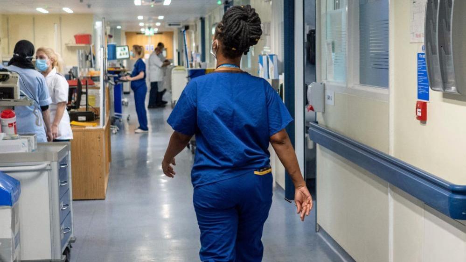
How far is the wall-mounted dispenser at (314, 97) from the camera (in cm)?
452.0
